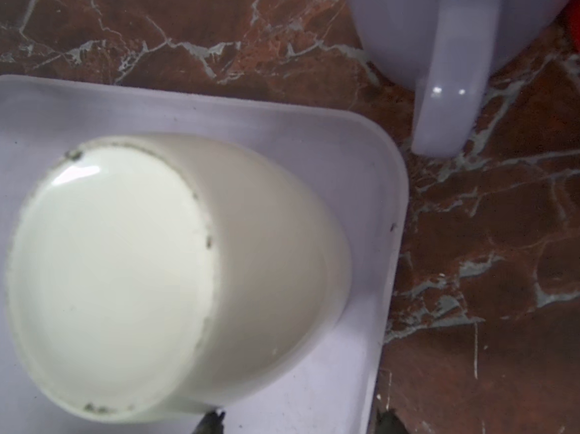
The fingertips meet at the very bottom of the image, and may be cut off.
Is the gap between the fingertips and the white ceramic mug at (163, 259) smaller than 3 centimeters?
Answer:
no
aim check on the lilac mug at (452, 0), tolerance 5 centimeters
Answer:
no
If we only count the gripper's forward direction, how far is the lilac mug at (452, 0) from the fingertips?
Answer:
around 4.1 centimeters
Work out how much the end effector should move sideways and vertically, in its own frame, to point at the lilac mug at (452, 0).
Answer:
4.2 centimeters right / 9.9 centimeters up
